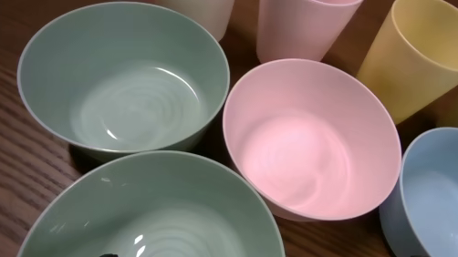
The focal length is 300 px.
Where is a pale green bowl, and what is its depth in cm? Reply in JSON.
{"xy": [161, 209], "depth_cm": 19.0}
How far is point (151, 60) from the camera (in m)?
0.243
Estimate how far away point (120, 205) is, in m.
0.171
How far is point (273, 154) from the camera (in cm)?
23.0
